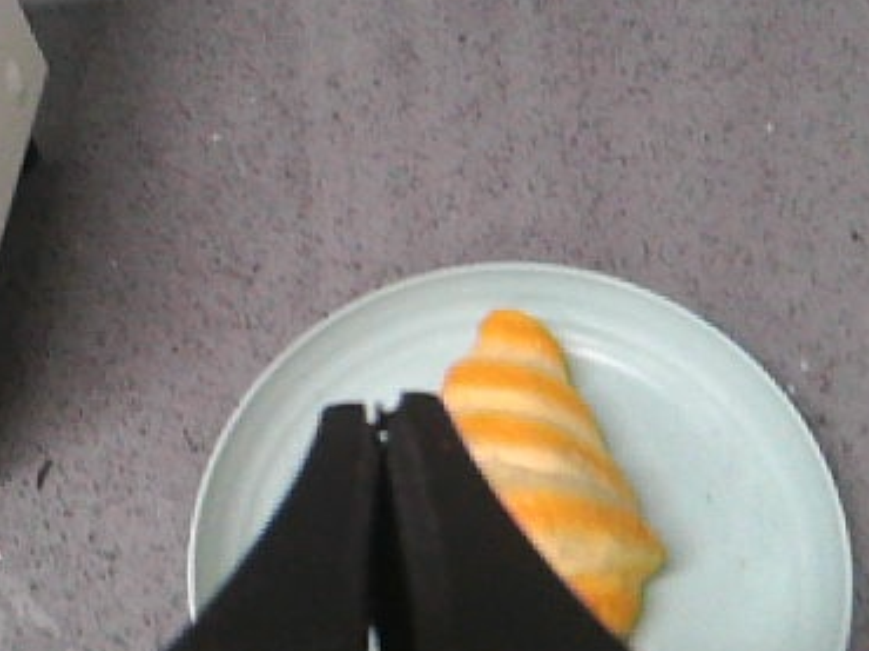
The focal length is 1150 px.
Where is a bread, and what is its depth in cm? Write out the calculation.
Pixel: (531, 431)
Opposite edges: (479, 332), (633, 625)
Span in pixels = √((633 - 479)² + (625 - 332)²) = 331 px
Actual span ≈ 10.6 cm
Depth = focal length · actual span / span in pixels = 1150 · 10.6 / 331 = 36.8 cm
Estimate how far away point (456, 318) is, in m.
0.424
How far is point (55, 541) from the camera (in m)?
0.396
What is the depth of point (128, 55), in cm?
56.1
